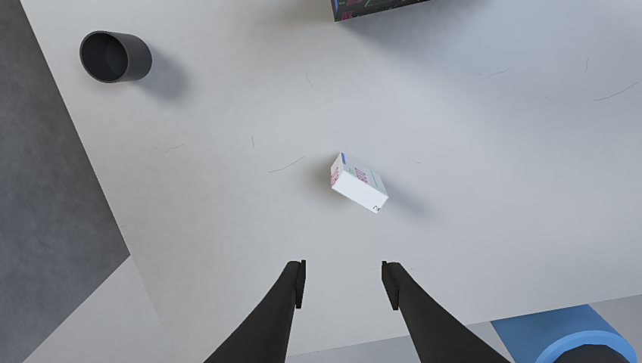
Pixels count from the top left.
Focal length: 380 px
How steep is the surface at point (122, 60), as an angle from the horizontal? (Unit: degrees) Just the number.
0
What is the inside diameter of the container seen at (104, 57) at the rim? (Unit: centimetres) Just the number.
3
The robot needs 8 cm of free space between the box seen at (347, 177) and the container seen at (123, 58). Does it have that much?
yep
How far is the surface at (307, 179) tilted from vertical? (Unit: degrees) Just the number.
90
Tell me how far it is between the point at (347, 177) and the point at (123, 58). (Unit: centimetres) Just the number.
18
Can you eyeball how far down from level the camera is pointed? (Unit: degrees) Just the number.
72
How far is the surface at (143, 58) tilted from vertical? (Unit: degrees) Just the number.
0
